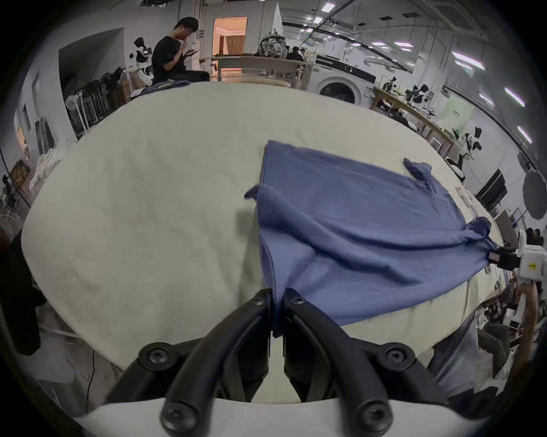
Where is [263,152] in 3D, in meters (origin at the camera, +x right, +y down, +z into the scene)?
(-0.018, -0.123, 0.284)

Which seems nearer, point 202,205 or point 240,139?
point 202,205

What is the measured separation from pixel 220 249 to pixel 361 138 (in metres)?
0.503

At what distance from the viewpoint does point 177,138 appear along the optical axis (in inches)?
10.98

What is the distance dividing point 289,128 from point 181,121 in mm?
278

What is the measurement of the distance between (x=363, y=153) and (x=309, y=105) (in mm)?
328

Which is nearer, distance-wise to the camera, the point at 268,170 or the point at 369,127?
the point at 268,170

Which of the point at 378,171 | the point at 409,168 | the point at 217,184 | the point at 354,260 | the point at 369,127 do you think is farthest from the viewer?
the point at 369,127

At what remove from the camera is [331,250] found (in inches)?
6.79

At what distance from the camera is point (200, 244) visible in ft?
0.584

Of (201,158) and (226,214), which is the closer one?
(226,214)

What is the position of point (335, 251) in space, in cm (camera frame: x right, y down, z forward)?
(6.9, 3.7, 17.2)

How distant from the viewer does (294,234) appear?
17.7cm

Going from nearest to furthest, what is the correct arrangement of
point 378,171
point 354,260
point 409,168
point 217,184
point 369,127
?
1. point 354,260
2. point 217,184
3. point 378,171
4. point 409,168
5. point 369,127

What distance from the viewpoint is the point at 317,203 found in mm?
207

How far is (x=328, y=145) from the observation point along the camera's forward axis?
34.4cm

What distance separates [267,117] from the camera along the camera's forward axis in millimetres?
383

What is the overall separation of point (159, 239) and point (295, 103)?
2.010ft

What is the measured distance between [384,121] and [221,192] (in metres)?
1.002

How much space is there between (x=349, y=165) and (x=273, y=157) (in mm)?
142

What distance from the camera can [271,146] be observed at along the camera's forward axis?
0.954 ft

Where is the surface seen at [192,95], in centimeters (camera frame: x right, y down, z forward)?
(-32.5, -49.5, 47.1)

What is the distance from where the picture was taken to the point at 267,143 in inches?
11.95
